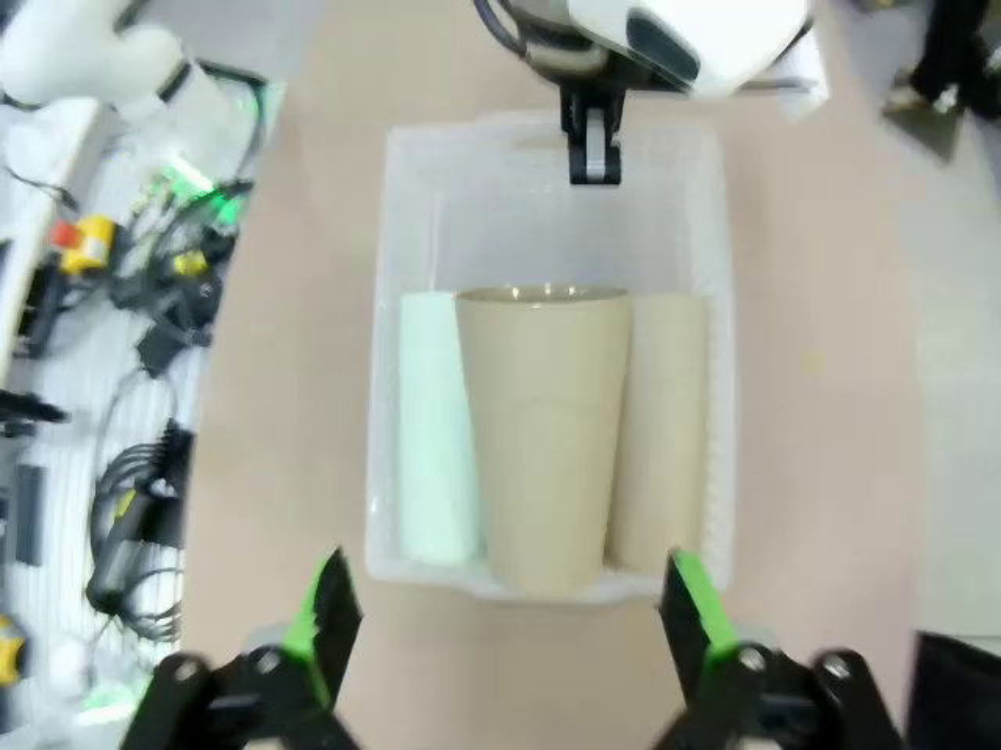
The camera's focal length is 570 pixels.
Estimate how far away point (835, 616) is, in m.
0.335
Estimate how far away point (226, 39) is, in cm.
181.3
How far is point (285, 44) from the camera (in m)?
1.720
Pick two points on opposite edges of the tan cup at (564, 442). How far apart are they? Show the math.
Real span ≈ 6.8 cm
Edges: (474, 442), (617, 442)
Span in pixels = 617 - 474 = 143 px
